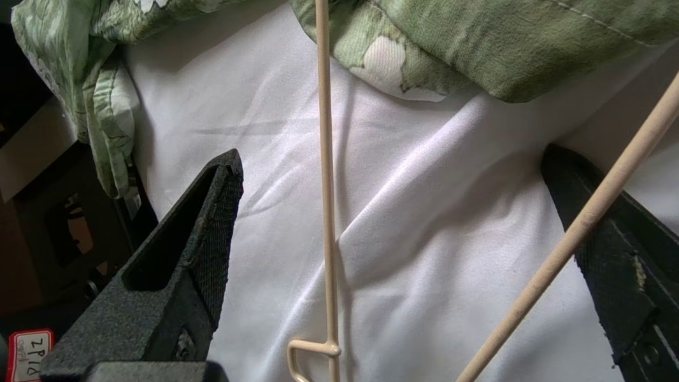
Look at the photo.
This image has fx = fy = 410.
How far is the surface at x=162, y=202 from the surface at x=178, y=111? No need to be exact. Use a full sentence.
The actual distance between the surface at x=162, y=202 and the surface at x=178, y=111 is close to 3 in.
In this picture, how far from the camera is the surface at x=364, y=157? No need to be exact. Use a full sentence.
Looking through the camera, the surface at x=364, y=157 is about 6 in away.
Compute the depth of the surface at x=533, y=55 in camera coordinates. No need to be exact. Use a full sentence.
The camera's distance to the surface at x=533, y=55 comes out to 3 in.
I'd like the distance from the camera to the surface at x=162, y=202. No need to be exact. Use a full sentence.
Looking through the camera, the surface at x=162, y=202 is about 10 in away.
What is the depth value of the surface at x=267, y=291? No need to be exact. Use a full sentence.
Judging by eye, the surface at x=267, y=291 is 8 in from the camera.
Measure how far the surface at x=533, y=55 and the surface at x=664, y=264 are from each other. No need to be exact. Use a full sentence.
The straight-line distance between the surface at x=533, y=55 and the surface at x=664, y=264 is 2 in.
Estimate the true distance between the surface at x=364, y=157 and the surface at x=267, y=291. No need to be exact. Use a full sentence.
The distance from the surface at x=364, y=157 to the surface at x=267, y=291 is 4 in.
